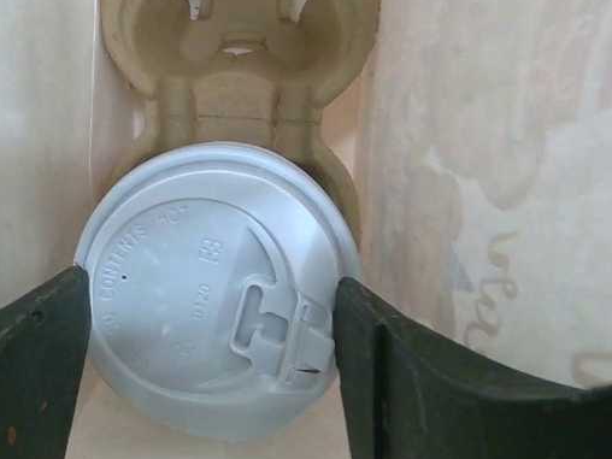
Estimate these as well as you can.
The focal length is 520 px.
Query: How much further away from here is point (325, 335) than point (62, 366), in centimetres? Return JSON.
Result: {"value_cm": 3.0}
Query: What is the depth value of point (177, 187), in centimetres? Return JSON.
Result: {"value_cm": 13.6}
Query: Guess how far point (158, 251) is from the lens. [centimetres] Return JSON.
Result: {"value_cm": 14.0}
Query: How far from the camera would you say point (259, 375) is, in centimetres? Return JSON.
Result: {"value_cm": 14.7}
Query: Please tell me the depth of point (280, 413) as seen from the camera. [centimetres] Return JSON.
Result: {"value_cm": 14.8}
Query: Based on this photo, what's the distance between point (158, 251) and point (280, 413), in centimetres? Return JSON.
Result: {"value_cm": 5.8}
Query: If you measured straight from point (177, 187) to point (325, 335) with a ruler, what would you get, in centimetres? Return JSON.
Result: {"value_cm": 5.8}
